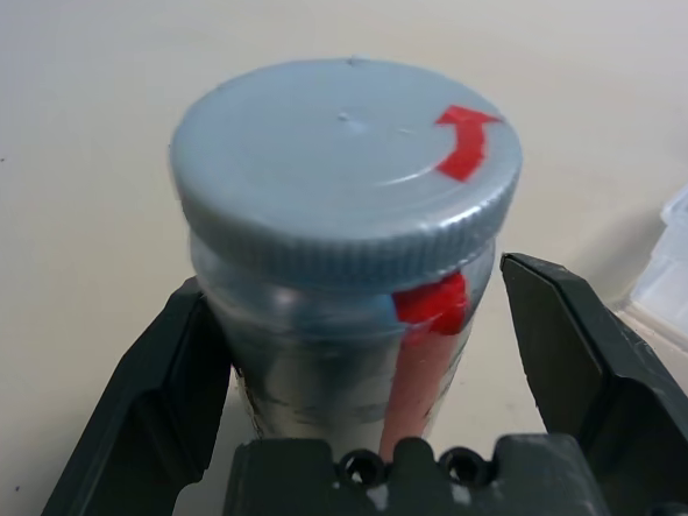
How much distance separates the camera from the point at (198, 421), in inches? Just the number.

3.4

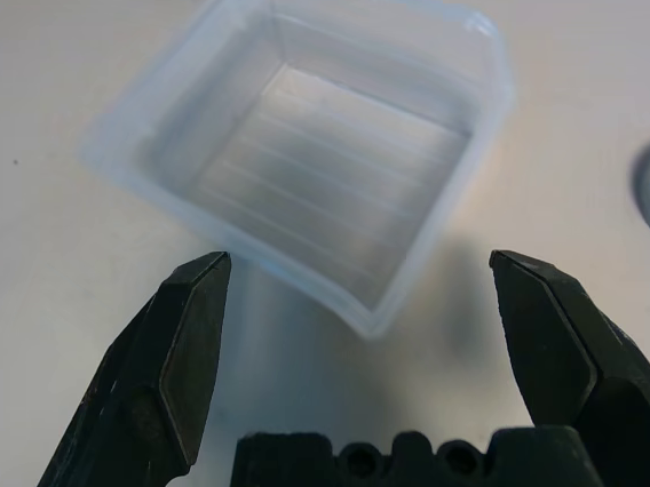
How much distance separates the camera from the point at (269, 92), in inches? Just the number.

8.1

